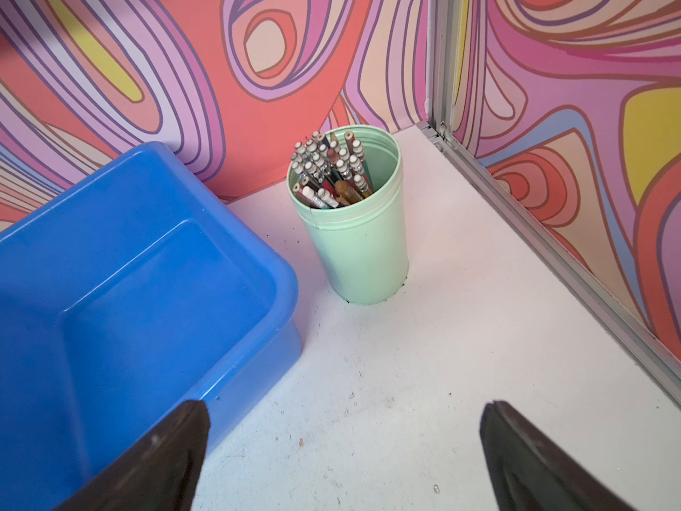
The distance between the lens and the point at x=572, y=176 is 12.8 inches.
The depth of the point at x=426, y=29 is 17.5 inches.
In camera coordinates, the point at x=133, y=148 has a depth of 17.2 inches.
